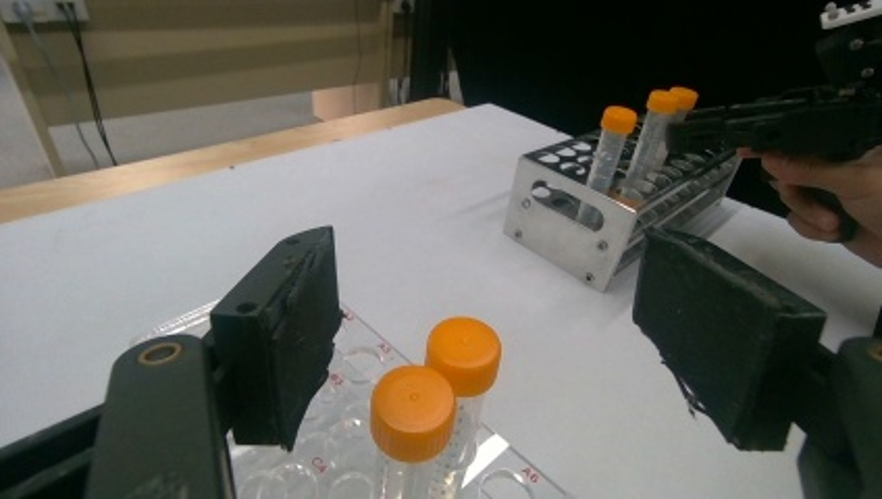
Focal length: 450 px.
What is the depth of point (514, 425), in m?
0.24
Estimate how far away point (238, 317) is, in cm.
6.5
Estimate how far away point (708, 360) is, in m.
0.08
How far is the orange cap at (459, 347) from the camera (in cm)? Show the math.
Actual span ≈ 2.1 cm
Opposite edges: (437, 325), (493, 381)
Span in pixels = √((493 − 437)² + (381 − 325)²) = 79 px
Distance = focal length × actual span / span in pixels = 450 × 2.1 / 79 = 12.0 cm
